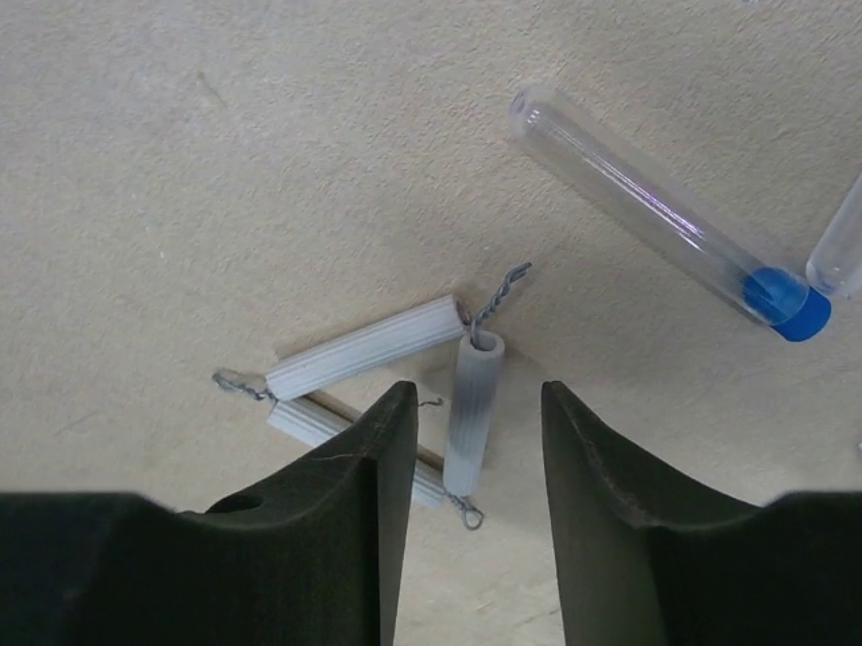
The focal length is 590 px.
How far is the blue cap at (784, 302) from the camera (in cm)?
13.3
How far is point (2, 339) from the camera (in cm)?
15.9
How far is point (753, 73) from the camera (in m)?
0.114
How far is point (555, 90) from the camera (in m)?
0.118
